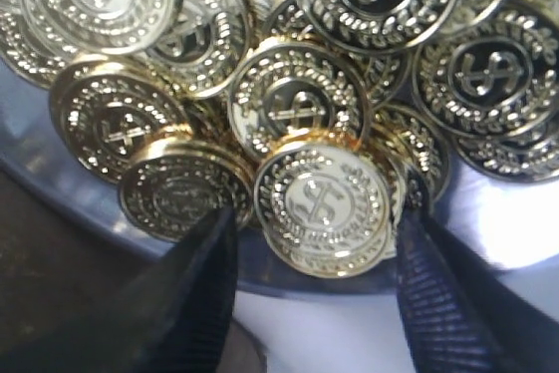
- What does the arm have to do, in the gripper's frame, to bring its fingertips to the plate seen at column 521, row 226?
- Right by 1.9 in, up by 0.1 in, forward by 0.2 in
